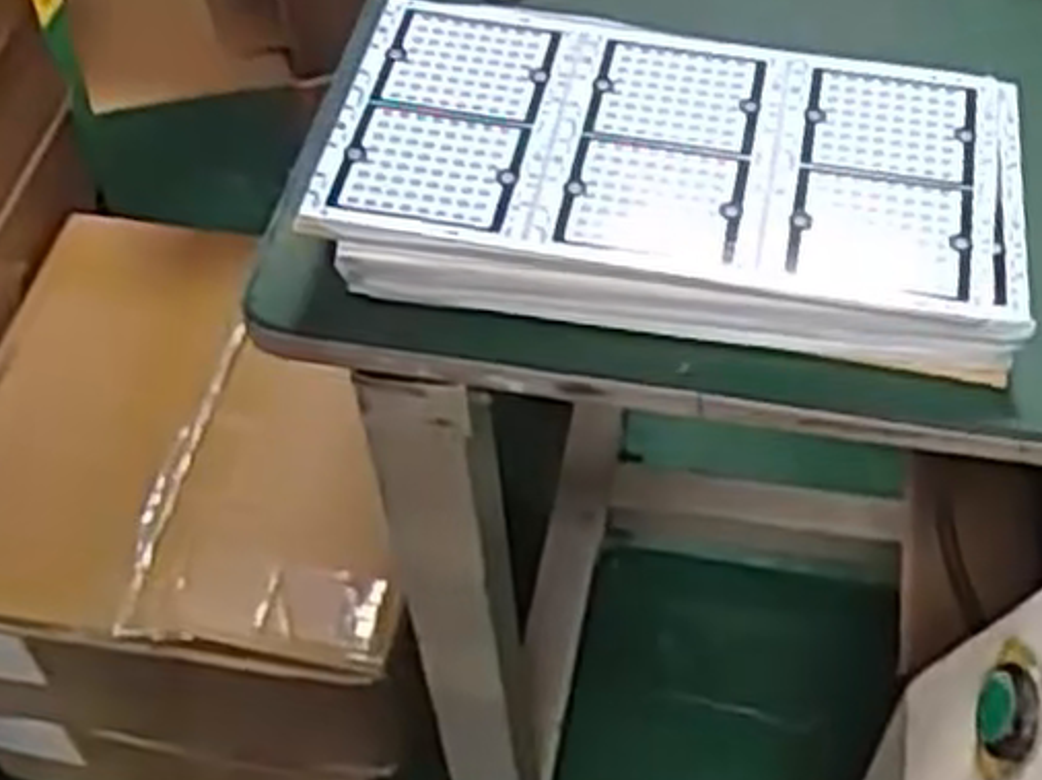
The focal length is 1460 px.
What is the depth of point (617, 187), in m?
0.53
